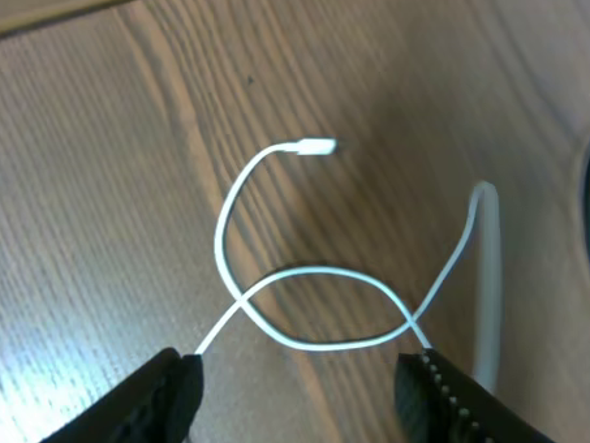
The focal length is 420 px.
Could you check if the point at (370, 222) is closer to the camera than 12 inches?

Yes.

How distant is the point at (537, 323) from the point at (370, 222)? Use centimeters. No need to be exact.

12 centimeters.

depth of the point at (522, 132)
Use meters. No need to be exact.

0.26 meters.

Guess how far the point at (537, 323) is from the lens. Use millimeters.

243 millimeters.

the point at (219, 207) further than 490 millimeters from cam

No.

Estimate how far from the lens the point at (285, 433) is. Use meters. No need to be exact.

0.21 meters.

